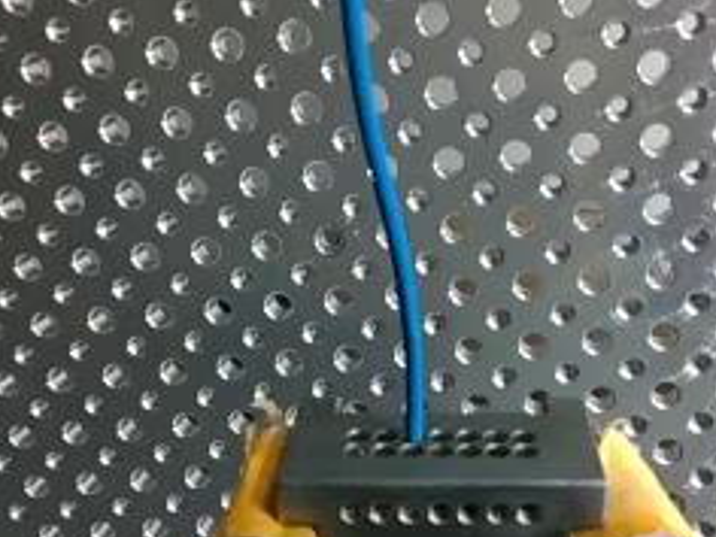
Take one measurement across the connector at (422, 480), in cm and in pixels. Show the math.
Actual size ≈ 4.1 cm
Endpoints: (277, 482), (601, 478)
Size in the image = √((601 − 277)² + (482 − 478)²) = 324 px
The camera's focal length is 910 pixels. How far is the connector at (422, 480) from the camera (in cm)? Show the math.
Distance = focal length × actual size ÷ size in the image = 910 × 4.1 ÷ 324 = 11.5 cm
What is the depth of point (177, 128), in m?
0.278
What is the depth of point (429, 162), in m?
0.271
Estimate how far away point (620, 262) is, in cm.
27.6
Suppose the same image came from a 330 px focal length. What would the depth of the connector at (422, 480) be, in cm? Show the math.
Distance = focal length × actual size ÷ size in the image = 330 × 4.1 ÷ 324 = 4.2 cm
